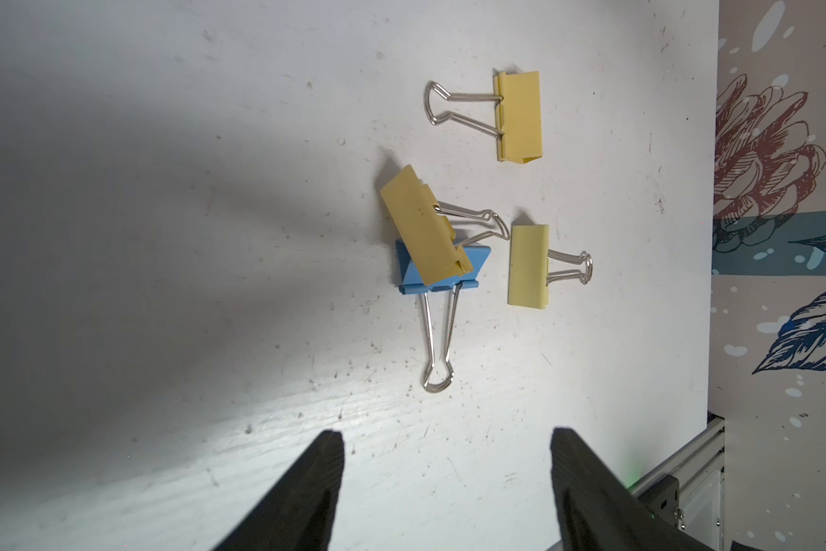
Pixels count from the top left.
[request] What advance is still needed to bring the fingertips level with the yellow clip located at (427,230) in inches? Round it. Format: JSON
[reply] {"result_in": 3}
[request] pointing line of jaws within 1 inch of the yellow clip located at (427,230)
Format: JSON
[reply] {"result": false}
